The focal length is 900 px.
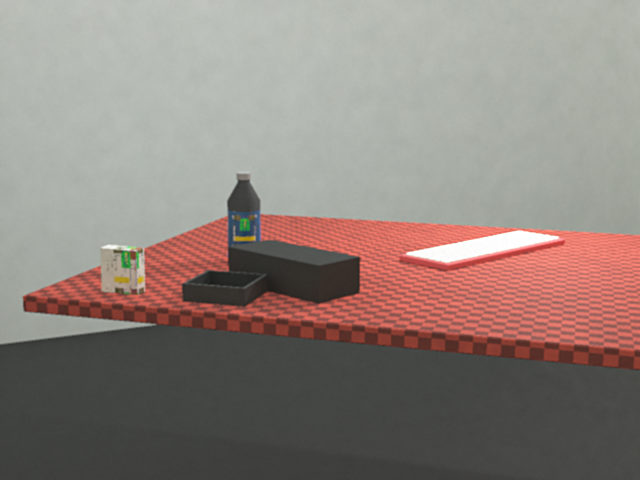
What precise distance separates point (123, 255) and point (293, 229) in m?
0.74

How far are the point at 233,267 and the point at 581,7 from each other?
12.857 ft

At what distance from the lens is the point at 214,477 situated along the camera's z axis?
2596 mm

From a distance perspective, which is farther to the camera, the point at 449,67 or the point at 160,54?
the point at 449,67

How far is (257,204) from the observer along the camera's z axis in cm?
184.1

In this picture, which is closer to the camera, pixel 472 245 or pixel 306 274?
pixel 306 274

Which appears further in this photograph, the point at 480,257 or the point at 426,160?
the point at 426,160

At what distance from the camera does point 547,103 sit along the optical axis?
197.12 inches

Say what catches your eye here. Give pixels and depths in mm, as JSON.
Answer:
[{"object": "tray", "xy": [225, 293], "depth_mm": 1536}, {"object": "bottle", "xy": [243, 212], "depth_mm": 1827}]

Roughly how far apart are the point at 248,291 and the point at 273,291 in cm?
9.5

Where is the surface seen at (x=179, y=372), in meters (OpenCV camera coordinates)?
(-0.544, 0.513, 3.493)

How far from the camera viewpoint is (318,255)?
162.4 centimetres

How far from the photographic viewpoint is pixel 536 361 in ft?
12.03

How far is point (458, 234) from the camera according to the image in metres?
2.23

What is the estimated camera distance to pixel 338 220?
2.43m

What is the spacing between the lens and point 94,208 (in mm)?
3922

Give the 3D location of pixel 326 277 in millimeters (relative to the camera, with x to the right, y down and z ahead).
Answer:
(11, 65, 1559)

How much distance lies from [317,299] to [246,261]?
185mm
